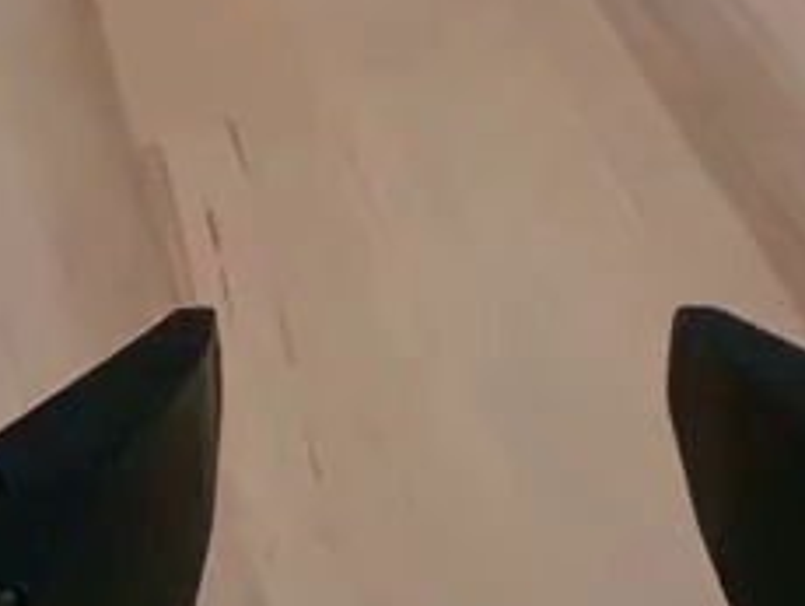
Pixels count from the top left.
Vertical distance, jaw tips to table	90 millimeters.
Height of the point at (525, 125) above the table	0 millimeters.
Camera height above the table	187 millimeters.
